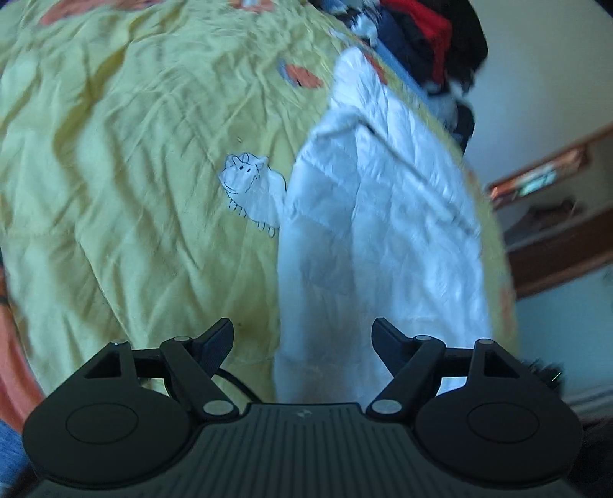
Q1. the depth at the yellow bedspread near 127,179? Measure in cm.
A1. Close to 15.5 cm.

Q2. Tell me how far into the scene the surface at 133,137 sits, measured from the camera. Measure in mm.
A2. 165 mm.

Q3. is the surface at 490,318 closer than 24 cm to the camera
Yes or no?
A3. No

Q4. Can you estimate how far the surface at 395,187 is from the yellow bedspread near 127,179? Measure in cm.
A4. Just about 31.9 cm.

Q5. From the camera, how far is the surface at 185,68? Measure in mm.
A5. Somewhere near 212 mm.

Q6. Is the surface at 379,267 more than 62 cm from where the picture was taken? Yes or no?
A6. No

